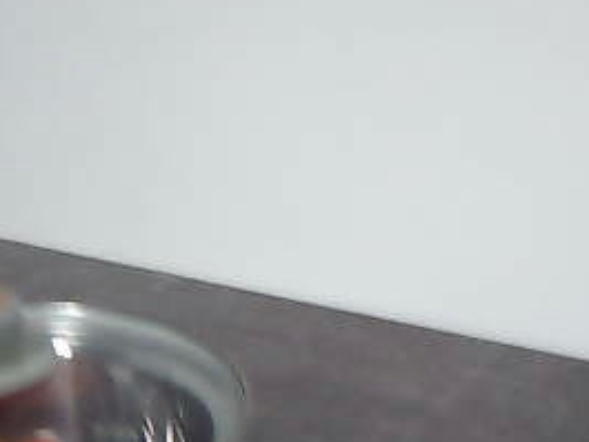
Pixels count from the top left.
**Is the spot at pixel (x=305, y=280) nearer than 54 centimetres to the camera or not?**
No.

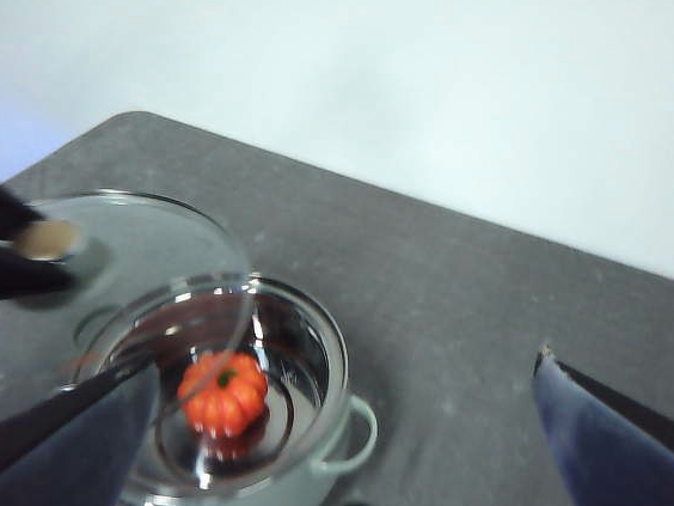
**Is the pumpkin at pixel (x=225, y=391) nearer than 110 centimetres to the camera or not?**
Yes.

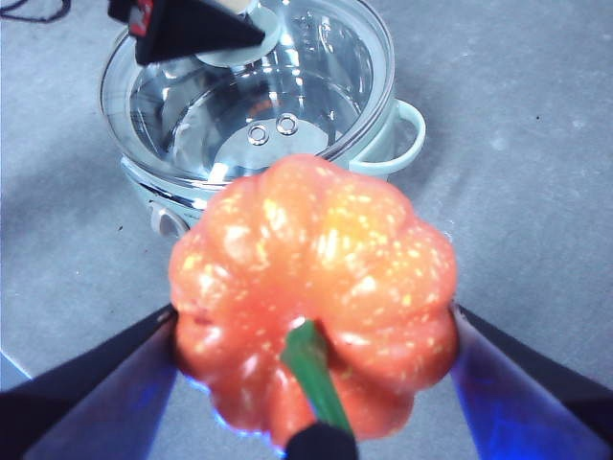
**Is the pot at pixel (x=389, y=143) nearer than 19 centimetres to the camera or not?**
No.

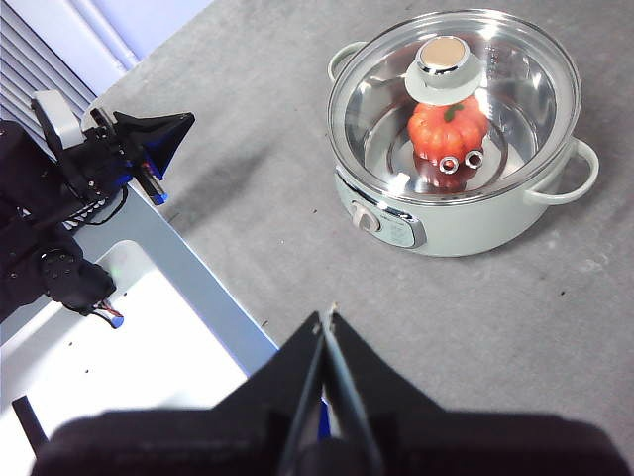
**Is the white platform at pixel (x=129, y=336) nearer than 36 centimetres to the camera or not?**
No.

